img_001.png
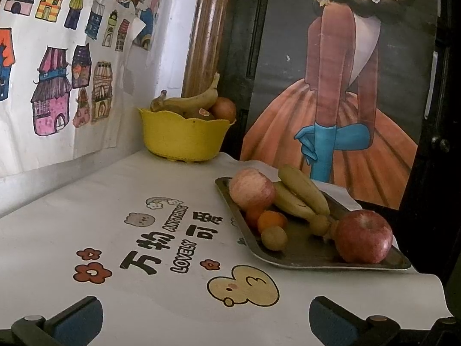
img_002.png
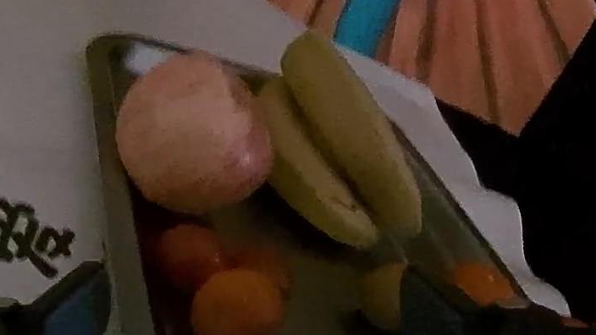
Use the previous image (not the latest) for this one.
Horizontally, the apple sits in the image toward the right.
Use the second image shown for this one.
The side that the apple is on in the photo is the left.
